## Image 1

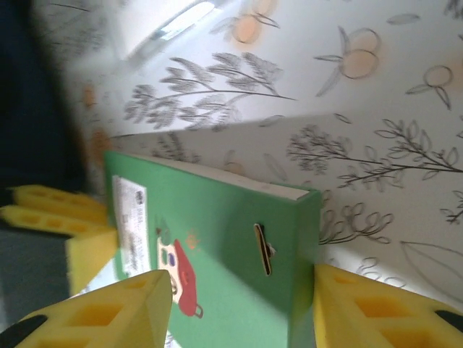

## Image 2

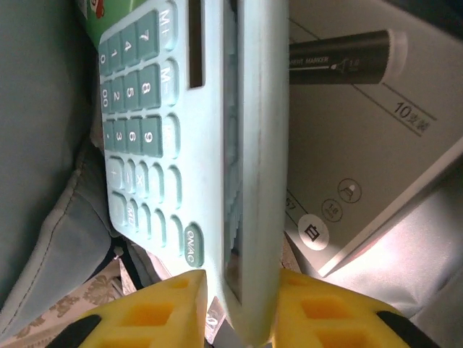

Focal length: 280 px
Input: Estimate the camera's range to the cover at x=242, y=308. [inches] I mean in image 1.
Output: Maybe 3.8 inches.
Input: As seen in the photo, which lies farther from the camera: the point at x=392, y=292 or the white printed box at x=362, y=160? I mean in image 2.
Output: My answer is the point at x=392, y=292.
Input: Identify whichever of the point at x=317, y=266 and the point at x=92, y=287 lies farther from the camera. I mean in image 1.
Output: The point at x=92, y=287 is the farther one.
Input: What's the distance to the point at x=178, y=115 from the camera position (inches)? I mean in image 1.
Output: Roughly 5.7 inches from the viewpoint.
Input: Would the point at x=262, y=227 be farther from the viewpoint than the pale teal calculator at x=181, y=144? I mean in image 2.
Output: No
